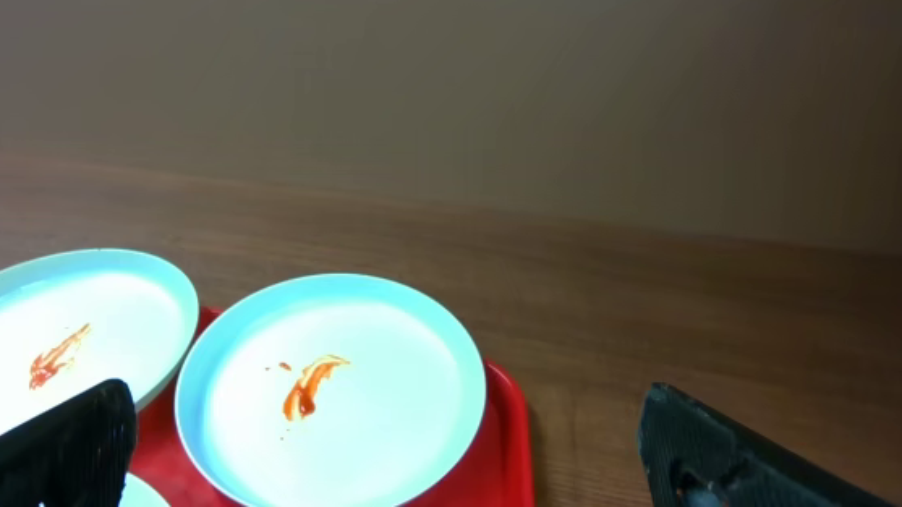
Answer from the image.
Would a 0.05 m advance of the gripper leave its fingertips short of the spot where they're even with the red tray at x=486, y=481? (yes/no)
yes
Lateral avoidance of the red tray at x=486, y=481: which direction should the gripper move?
left
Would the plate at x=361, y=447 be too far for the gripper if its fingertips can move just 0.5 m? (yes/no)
no
